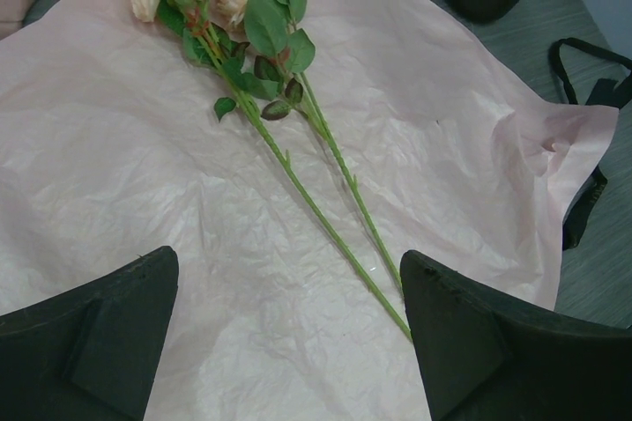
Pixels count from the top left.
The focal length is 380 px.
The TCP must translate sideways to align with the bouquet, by 0.046 metres left.
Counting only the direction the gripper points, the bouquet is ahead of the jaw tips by 0.276 metres.
